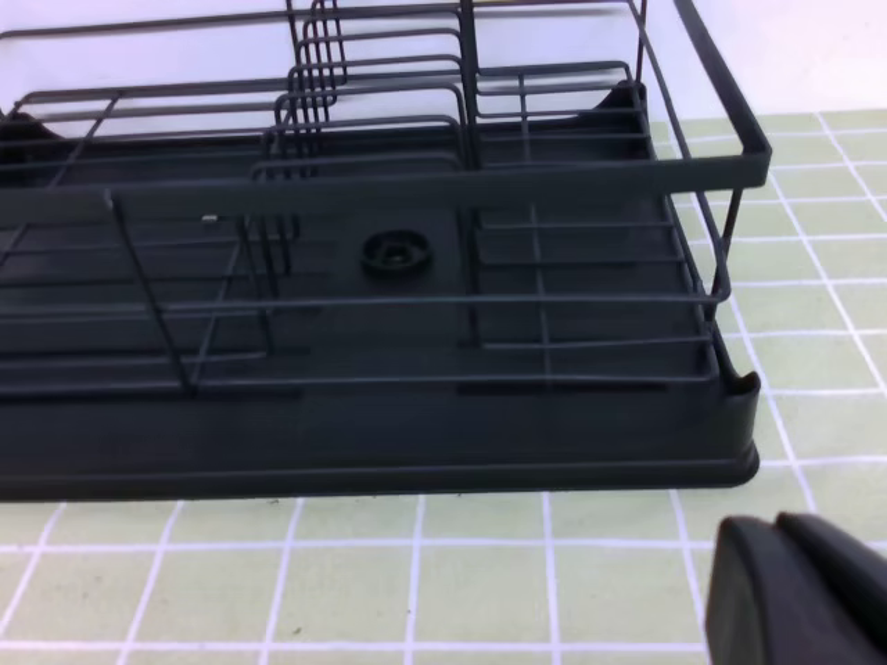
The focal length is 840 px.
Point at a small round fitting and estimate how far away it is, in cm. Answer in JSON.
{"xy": [397, 254], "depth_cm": 43.3}
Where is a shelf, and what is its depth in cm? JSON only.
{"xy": [347, 457], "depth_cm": 32.7}
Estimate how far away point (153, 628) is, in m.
0.286
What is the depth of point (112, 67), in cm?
54.4
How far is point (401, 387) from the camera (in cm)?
35.3
